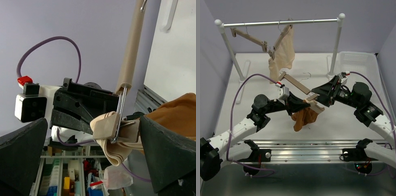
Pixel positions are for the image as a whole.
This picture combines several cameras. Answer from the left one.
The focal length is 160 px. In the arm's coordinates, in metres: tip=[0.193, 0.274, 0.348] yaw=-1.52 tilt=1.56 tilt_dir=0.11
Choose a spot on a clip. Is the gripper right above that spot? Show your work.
Clip: at (111, 126)
Where the gripper would land: (110, 121)
Gap right in the image ≈ 0.000 m
Gap up in the image ≈ -0.005 m
Image right, in the arm's axes = (cos(yaw), sin(yaw)) = (cos(-1.52), sin(-1.52)) = (0.051, -0.999)
Image up, in the arm's axes = (-sin(yaw), cos(yaw)) = (0.999, 0.051)
Move = gap right × image right + gap up × image up = 0.000 × (0.051, -0.999) + (-0.005) × (0.999, 0.051) = (-0.005, 0.000) m
Goal = tip + move = (0.193, 0.274) + (-0.005, 0.000) = (0.188, 0.274) m
Length of the move = √((-0.005)² + 0.000²) = 0.005 m
Lined up (within 0.02 m)? 0.005 < 0.02, so yes
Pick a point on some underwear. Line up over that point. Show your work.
Underwear: at (195, 114)
Where the gripper would land: (110, 121)
Gap right in the image ≈ -0.043 m, ignoring height (the point only appears right of the landing spot because of the viewpoint)
Gap up in the image ≈ 0.047 m
Image right, in the arm's axes = (cos(yaw), sin(yaw)) = (cos(-1.52), sin(-1.52)) = (0.051, -0.999)
Image up, in the arm's axes = (-sin(yaw), cos(yaw)) = (0.999, 0.051)
Move = gap right × image right + gap up × image up = -0.043 × (0.051, -0.999) + 0.047 × (0.999, 0.051) = (0.045, 0.045) m
Goal = tip + move = (0.193, 0.274) + (0.045, 0.045) = (0.238, 0.319) m
Length of the move = √(0.045² + 0.045²) = 0.064 m
Lined up to begin with (within 0.02 m)? 0.064 ≥ 0.02, so no
